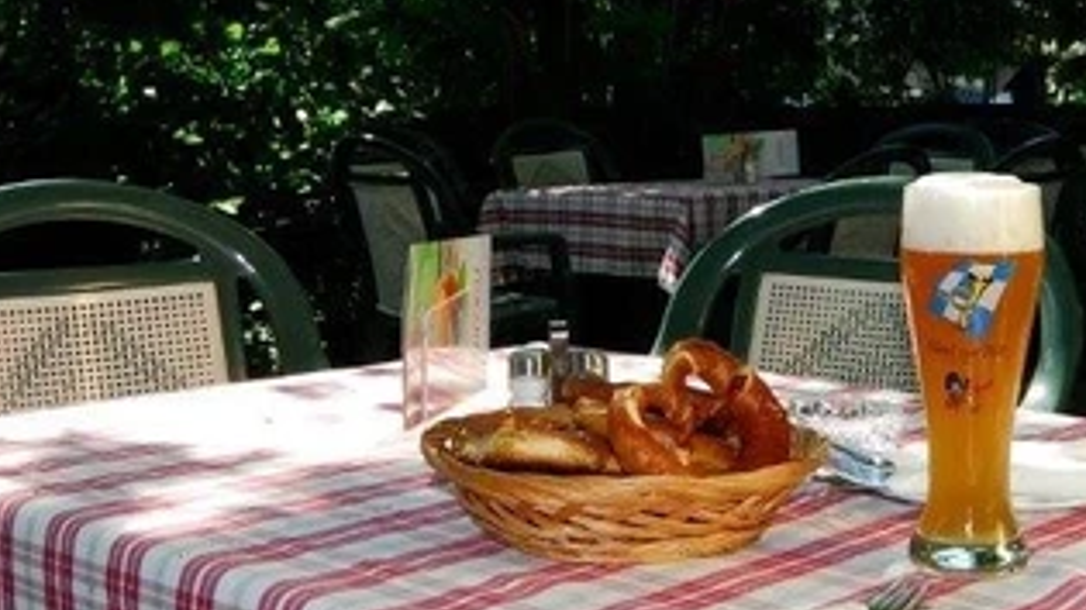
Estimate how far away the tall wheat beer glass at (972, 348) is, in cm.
119.3
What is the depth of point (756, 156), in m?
6.074
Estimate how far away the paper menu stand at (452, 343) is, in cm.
172.4
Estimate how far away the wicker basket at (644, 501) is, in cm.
121.4
